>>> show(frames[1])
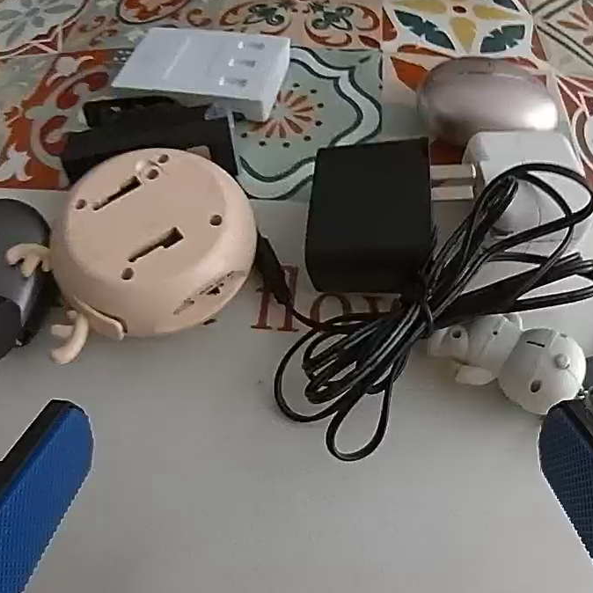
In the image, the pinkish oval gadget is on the left.
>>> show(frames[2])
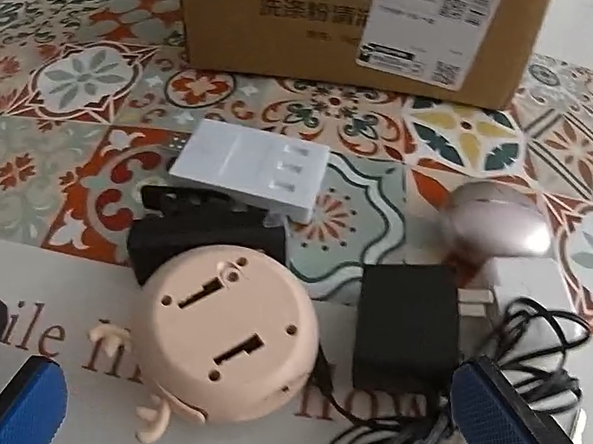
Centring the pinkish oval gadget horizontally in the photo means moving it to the left.
